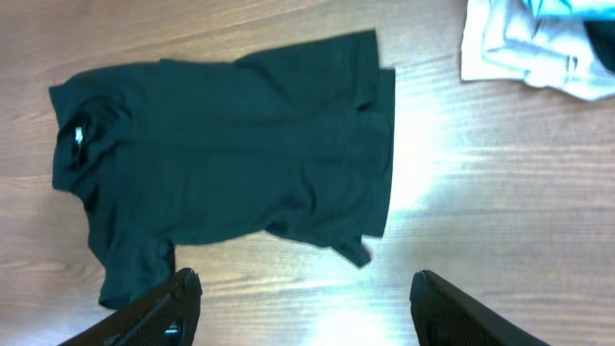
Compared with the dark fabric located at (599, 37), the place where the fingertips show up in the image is lower.
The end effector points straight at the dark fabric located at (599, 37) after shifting 25.6 cm to the right and 6.6 cm up.
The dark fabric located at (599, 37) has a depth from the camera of 27.1 cm.
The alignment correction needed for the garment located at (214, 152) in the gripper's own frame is 13.9 cm to the left and 9.8 cm down.
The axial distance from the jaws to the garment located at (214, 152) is 36.8 cm.
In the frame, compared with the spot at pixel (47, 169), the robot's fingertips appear lower.
